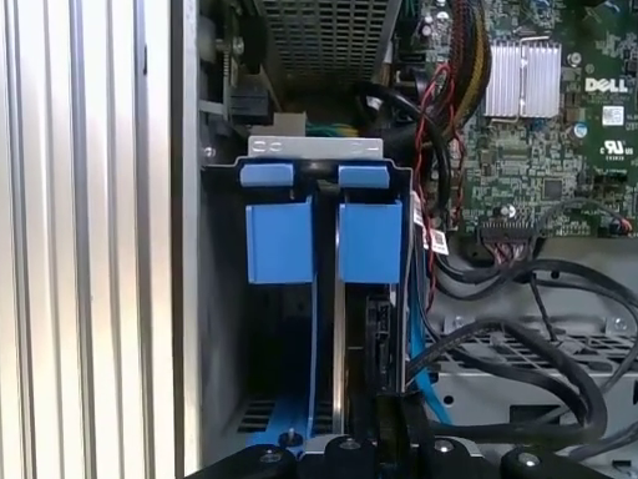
Operator: So how far is point (62, 183) from the bright blue plastic carrier at (370, 243)?
Robot: Roughly 0.240 meters.
Operator: distance from point (161, 313) to point (298, 227)?
Robot: Roughly 0.190 meters.
Operator: Distance from camera to the bright blue plastic carrier at (370, 243): does it exceed 0.096 meters?
Robot: Yes.
Operator: How far from the camera would you say point (195, 367) is?
Robot: Roughly 0.155 meters.
Operator: Compare the depth of point (161, 313) and point (298, 227); which is closer to the camera?
Robot: Point (298, 227).
Operator: Looking at this photo, is point (39, 293) or point (238, 25) farther from where the picture was taken?
Robot: Point (39, 293).
Operator: Let me check the distance from point (238, 25) to point (39, 293).
Robot: Roughly 0.230 meters.
